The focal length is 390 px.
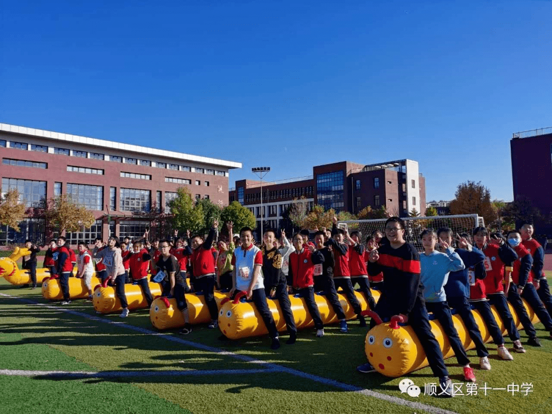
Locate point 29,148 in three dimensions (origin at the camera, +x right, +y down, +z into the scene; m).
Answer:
(-27.97, -6.64, 44.72)

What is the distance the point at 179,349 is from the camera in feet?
21.9

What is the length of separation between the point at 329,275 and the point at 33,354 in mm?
5390

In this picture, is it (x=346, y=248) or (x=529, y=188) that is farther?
(x=529, y=188)

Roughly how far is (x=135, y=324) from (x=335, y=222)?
5090 mm

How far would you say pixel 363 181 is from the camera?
68.2m

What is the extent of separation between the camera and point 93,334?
784 centimetres

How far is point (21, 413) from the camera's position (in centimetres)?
412

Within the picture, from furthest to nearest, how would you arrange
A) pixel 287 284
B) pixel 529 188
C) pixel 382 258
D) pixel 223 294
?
pixel 529 188 → pixel 223 294 → pixel 287 284 → pixel 382 258

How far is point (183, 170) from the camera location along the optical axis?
194 ft

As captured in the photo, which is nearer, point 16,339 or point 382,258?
point 382,258

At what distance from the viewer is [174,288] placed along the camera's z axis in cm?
838

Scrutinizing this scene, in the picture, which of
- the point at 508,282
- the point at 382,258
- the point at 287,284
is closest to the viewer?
the point at 382,258

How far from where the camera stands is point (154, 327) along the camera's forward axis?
8.50 m

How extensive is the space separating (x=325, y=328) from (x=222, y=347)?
247cm

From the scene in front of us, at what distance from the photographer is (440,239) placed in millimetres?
5539

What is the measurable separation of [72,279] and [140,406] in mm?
9863

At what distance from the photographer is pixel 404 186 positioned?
68438 mm

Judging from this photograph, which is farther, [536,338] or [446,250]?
[536,338]

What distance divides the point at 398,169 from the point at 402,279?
6727 cm

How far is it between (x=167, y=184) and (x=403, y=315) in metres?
54.4

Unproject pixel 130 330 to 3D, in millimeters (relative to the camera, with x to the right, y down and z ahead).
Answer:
(-3031, 2583, 8219)

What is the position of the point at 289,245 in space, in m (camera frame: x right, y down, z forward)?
(0.33, 0.91, 9.47)
